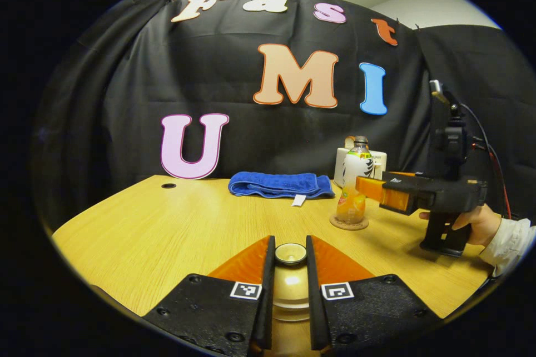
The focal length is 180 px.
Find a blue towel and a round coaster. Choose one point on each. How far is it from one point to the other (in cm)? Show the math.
Blue towel: pixel (271, 185), depth ~ 56.2 cm
Round coaster: pixel (352, 227), depth ~ 32.7 cm
Difference across the image ~ 20.0 cm
Depth difference = 56.2 - 32.7 = 23.5 cm
Total distance = sqrt(difference across the image**2 + depth difference**2) = sqrt(20.0**2 + 23.5**2) = 30.9 cm
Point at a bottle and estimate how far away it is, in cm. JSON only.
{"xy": [357, 166], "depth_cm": 33.0}
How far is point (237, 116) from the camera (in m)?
0.68
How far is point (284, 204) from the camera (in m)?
0.47
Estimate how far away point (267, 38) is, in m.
0.63
